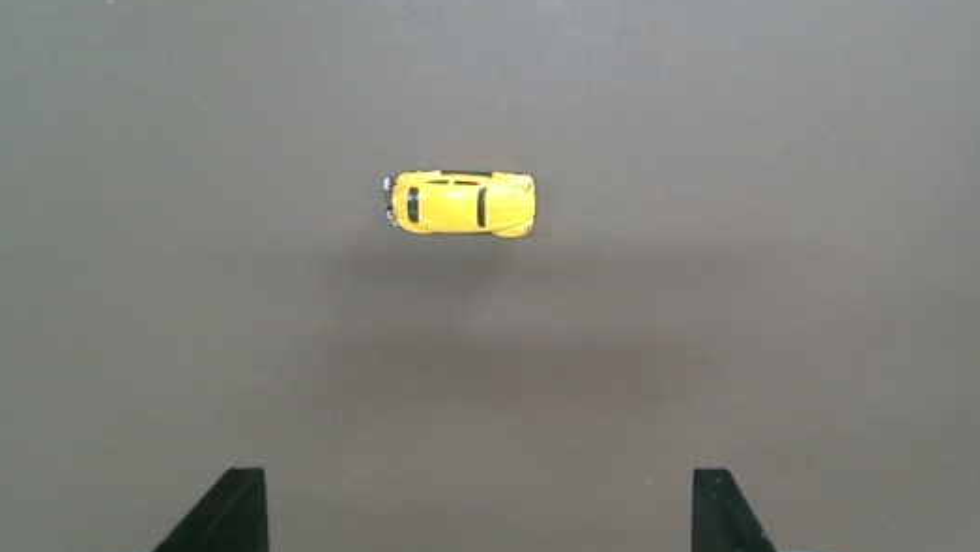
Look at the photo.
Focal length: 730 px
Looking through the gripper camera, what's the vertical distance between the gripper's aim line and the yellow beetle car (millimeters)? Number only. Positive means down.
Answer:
-36
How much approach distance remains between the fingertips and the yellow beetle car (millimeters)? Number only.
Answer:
364
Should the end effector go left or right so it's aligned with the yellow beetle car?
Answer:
left
